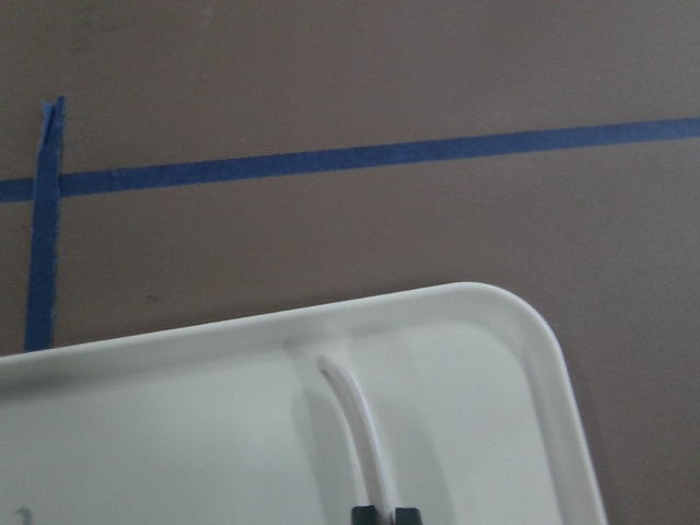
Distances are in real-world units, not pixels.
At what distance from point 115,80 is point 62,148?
0.038 meters

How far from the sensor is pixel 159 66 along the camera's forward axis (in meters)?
0.224

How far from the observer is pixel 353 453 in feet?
0.589

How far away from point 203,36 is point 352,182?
9.8cm

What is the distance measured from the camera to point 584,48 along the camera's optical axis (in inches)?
9.56

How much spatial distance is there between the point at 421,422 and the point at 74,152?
0.574ft

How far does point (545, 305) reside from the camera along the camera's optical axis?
20.2cm

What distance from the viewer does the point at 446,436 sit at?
0.601 feet

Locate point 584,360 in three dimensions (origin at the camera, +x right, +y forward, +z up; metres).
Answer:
(0.090, 0.196, -0.037)

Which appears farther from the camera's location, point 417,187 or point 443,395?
point 417,187

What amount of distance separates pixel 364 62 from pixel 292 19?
0.133 feet

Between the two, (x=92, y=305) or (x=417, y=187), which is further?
(x=417, y=187)

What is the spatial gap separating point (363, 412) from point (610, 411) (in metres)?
0.093

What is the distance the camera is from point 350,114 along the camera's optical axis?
223 mm

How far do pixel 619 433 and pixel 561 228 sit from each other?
83 millimetres

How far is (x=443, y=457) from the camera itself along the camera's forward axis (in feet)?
0.594

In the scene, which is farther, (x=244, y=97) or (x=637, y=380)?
(x=244, y=97)

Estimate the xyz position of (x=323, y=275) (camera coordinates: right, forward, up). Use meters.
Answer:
(-0.011, 0.200, -0.004)

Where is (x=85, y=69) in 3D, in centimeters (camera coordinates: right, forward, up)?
(-11.5, 22.1, 8.6)

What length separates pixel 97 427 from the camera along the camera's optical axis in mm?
176

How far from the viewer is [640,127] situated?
23.1cm
